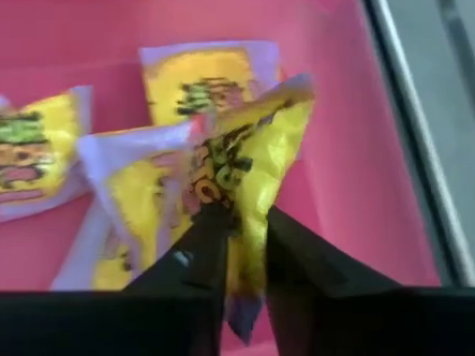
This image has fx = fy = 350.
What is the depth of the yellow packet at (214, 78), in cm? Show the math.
Physical size ≈ 7.9 cm
Edge pixels: (146, 87), (278, 71)
Size in pixels = √((278 − 146)² + (87 − 71)²) = 133 px
Depth = focal length × physical size ÷ size in pixels = 350 × 7.9 ÷ 133 = 20.8 cm
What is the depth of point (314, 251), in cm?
7.4
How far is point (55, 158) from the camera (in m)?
0.158
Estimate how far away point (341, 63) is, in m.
0.175
